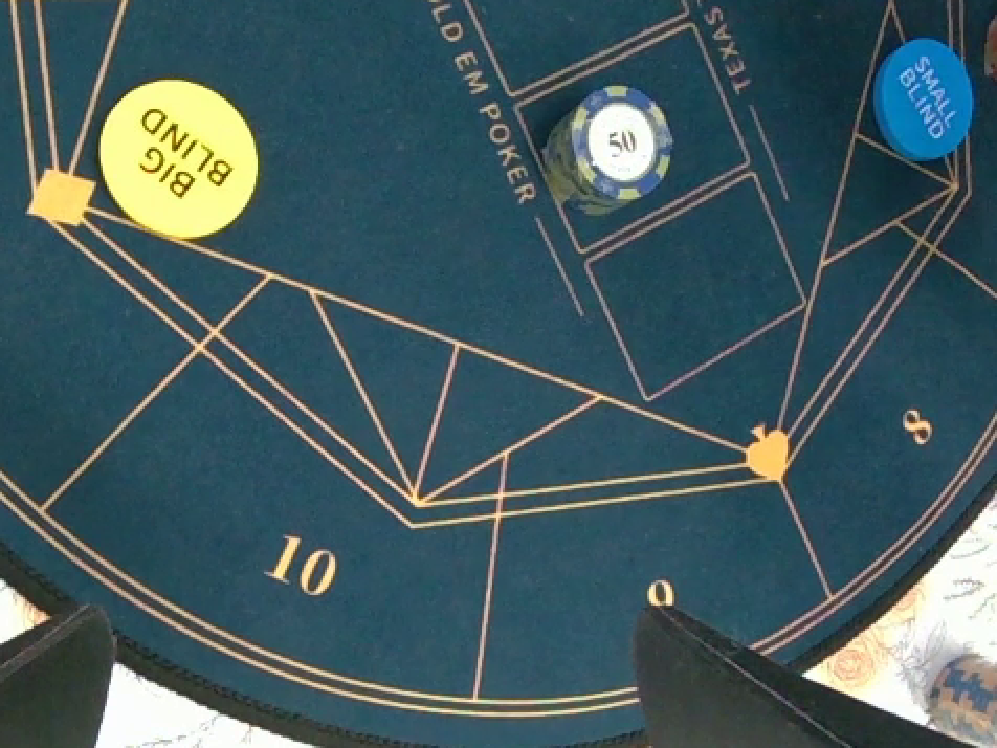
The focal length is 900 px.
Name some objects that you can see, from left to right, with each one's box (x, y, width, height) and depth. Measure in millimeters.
- yellow big blind button: [98, 80, 162, 159]; 293 mm
- blue small blind button: [876, 38, 98, 123]; 384 mm

